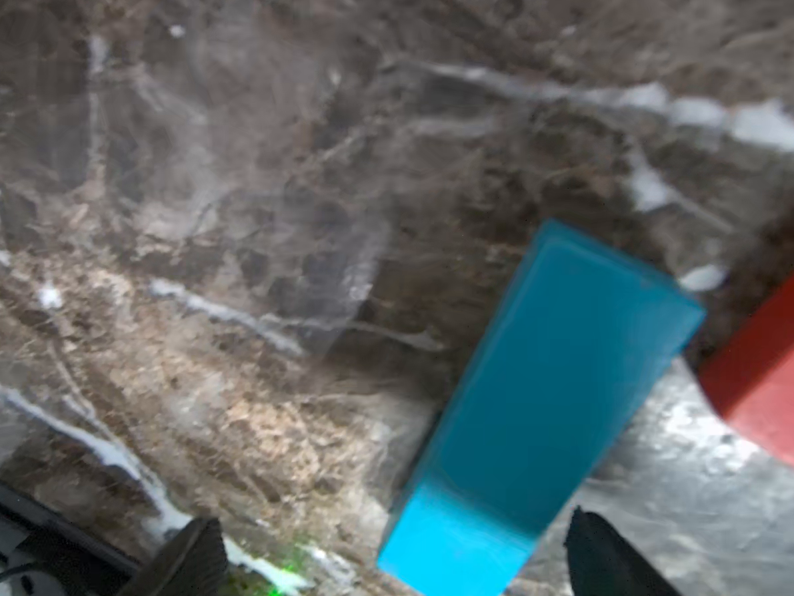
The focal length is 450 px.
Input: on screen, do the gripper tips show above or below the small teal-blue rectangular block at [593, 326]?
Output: below
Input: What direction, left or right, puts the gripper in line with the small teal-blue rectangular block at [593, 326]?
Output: right
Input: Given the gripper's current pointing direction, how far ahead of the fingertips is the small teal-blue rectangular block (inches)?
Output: approximately 0.3 in
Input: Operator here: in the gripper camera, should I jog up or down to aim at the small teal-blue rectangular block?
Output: up
